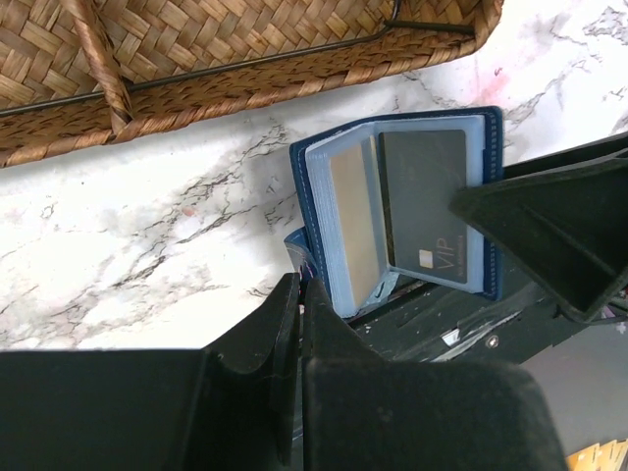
Q: distance camera the holder seen at 491,201
(Unit: centimetres) Just the number.
A: 18.3
Q: Report the depth value at the dark card seen at 424,206. (Unit: centimetres) Just the number.
A: 21.2
Q: hey which is further back, pixel 535,284 or the gold card seen at 353,210
A: pixel 535,284
